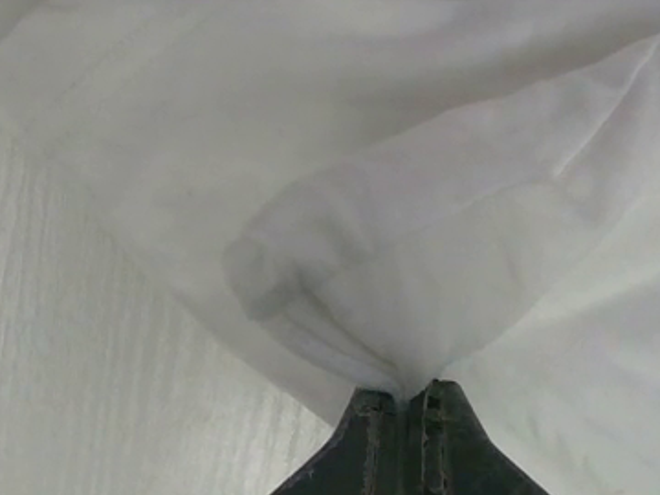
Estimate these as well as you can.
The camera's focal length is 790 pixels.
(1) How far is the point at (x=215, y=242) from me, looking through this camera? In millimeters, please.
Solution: About 183 mm.
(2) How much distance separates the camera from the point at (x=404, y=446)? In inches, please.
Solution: About 4.1 in.
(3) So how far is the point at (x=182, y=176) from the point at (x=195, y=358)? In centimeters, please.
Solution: About 4.4 cm.
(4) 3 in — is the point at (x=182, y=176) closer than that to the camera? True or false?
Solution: False.
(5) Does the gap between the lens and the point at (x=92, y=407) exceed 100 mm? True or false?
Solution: True.
